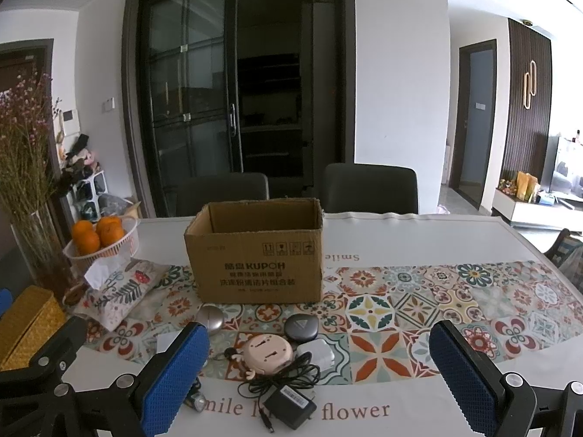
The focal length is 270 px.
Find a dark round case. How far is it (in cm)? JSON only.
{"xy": [300, 326], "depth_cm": 40.3}
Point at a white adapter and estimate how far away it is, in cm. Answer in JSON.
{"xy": [319, 353], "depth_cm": 35.6}
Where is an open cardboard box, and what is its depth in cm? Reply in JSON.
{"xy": [255, 252], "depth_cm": 41.7}
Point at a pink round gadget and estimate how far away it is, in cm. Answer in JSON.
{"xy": [268, 354], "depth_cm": 34.6}
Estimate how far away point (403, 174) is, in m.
0.963
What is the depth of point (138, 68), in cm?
124.5
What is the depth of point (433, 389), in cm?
31.8
